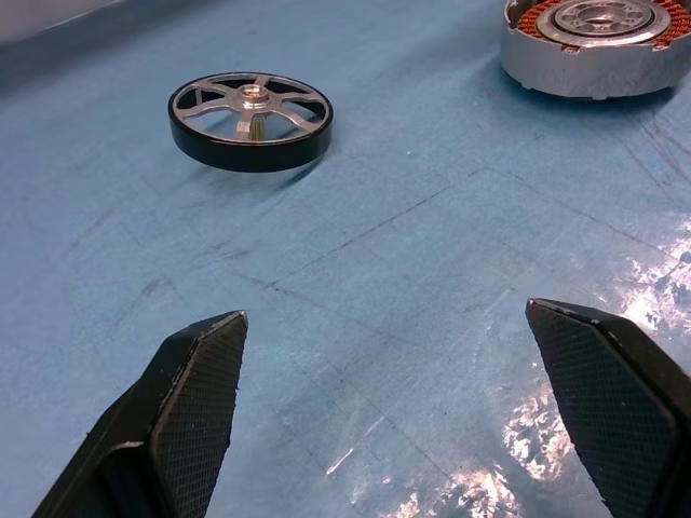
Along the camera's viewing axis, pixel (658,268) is 159 mm out.
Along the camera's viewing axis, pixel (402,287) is 170 mm out.
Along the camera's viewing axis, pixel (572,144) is 206 mm out.
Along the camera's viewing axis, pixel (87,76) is 347 mm out.
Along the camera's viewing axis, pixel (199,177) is 235 mm out.
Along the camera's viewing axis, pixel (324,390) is 148 mm out.
